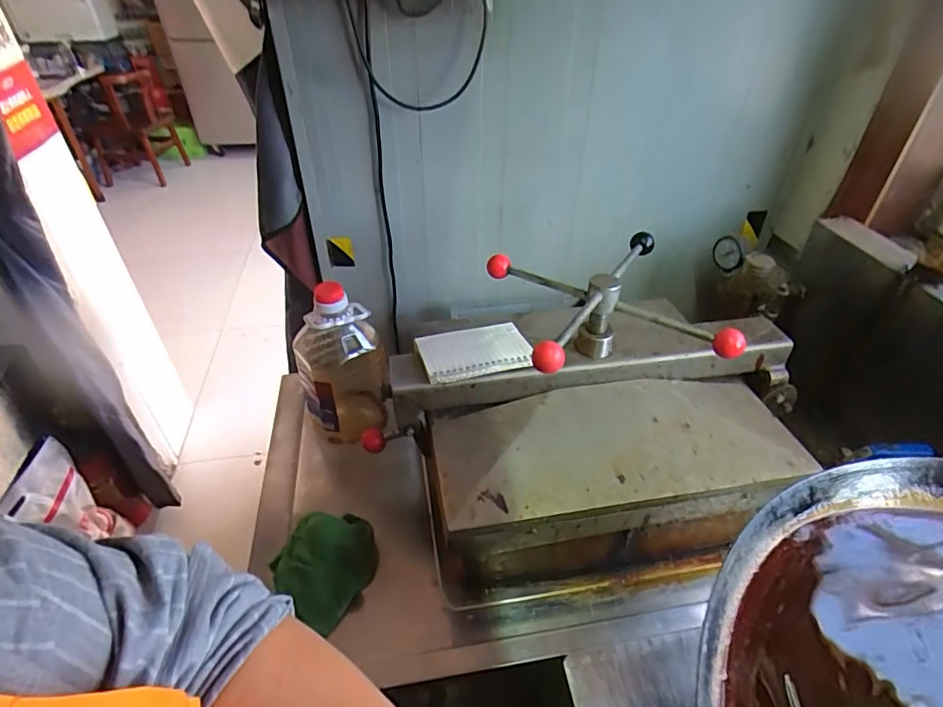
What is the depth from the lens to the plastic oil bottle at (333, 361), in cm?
80.3
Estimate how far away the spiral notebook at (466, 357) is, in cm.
67.5
